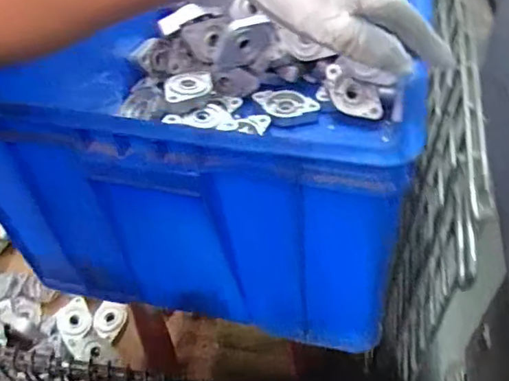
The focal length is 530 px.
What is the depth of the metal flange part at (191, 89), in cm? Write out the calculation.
Edge pixels: (163, 92), (212, 80)
Physical span: about 7.2 cm
Span in the image = sqrt((212 - 163)^2 + (92 - 80)^2) = 50 px
Distance from the camera = focal length * physical span / span in the image = 530 * 7.2 / 50 = 76.3 cm
